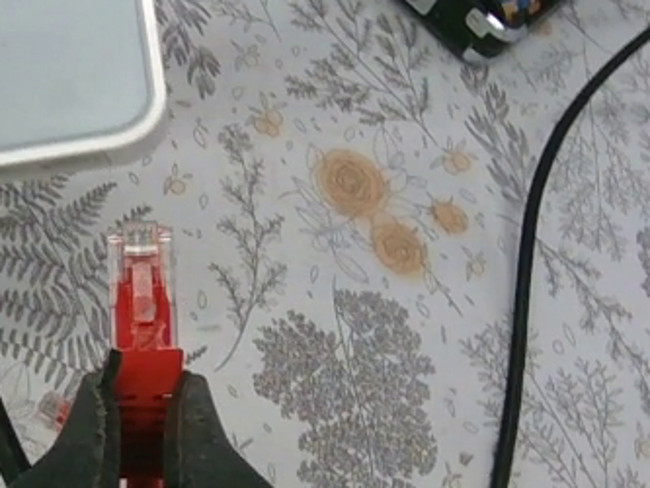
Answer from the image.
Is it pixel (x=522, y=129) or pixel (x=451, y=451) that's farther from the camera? That's pixel (x=522, y=129).
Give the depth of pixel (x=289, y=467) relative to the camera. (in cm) Its depth is about 35.7 cm.
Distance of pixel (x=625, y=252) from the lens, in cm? 50.1 cm or so.
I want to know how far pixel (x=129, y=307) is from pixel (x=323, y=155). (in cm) ~31.2 cm
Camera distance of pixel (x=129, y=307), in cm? Approximately 13.9 cm.
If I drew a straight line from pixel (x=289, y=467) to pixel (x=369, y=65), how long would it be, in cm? About 23.7 cm, straight-line.
